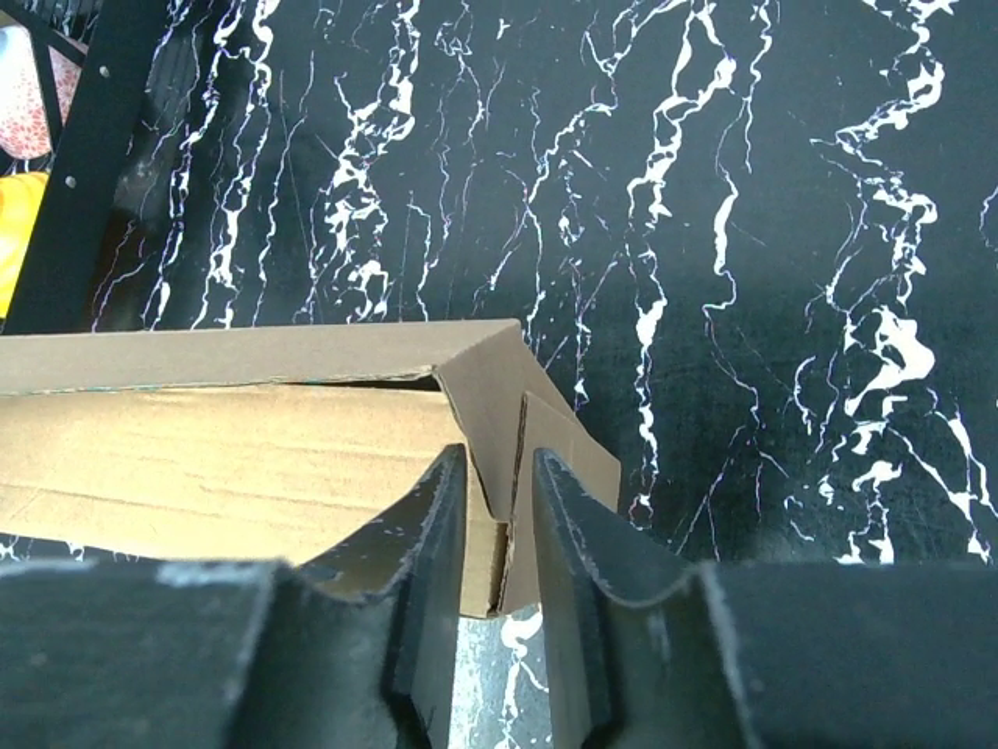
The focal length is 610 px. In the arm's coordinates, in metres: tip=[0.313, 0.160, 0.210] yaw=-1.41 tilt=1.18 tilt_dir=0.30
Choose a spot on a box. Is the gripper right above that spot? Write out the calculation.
Box: pixel (99, 461)
Going straight down, the gripper lands at: (624, 515)
Gap right in the image ≈ -0.172 m
Gap up in the image ≈ 0.014 m
Image right, in the arm's axes = (cos(yaw), sin(yaw)) = (cos(-1.41), sin(-1.41)) = (0.160, -0.987)
Image up, in the arm's axes = (-sin(yaw), cos(yaw)) = (0.987, 0.160)
Move = gap right · image right + gap up · image up = -0.172 · (0.160, -0.987) + 0.014 · (0.987, 0.160) = (-0.014, 0.172) m
New position = tip + move = (0.313, 0.160) + (-0.014, 0.172) = (0.299, 0.332) m
Length of the move = √((-0.014)² + 0.172²) = 0.173 m
Lined up (within 0.02 m)? 0.173 ≥ 0.02, so no
